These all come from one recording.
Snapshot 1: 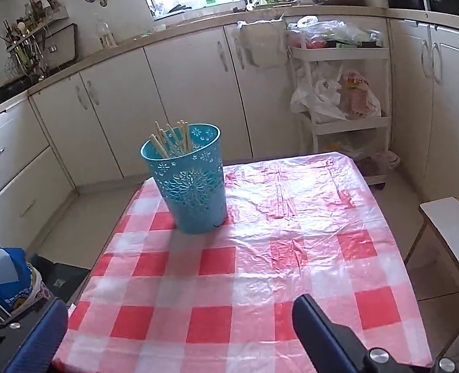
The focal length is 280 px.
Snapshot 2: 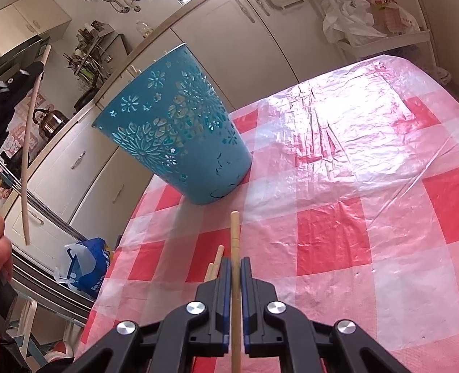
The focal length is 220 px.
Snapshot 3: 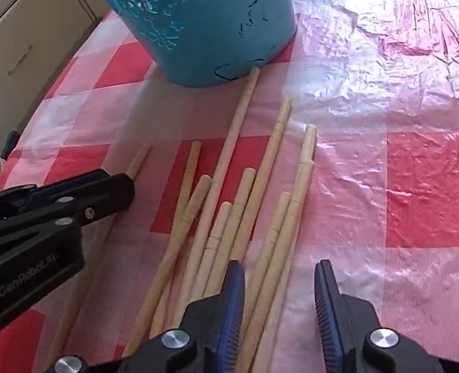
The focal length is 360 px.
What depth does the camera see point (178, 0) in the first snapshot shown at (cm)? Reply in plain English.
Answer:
About 146.6 cm from the camera.
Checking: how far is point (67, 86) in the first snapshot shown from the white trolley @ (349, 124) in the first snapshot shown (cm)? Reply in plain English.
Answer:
roughly 134.6 cm
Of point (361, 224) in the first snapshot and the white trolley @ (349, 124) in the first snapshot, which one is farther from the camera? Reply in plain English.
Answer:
That's the white trolley @ (349, 124) in the first snapshot.
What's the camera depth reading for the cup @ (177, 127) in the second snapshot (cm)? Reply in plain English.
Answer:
19.6 cm.
